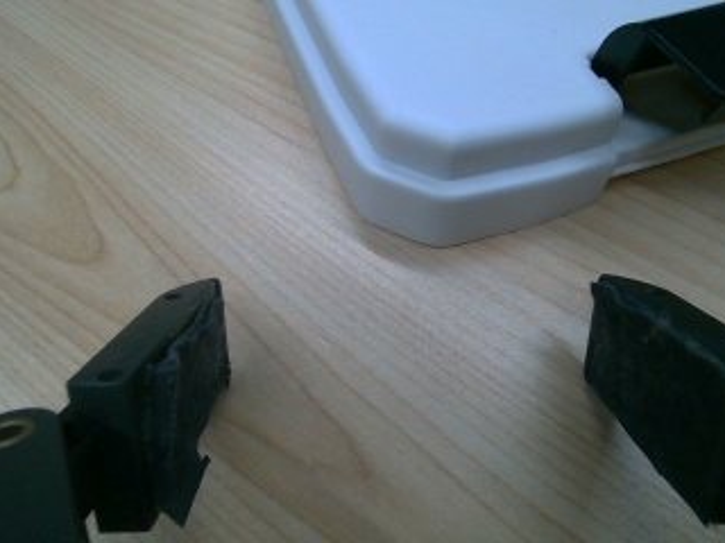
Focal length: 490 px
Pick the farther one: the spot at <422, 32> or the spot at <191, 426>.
spot at <422, 32>

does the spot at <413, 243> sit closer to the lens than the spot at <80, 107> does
yes

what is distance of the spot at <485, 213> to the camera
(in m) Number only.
0.111

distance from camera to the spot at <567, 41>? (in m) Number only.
0.112

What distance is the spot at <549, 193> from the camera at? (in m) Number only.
0.112

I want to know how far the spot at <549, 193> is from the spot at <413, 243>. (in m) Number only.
0.033

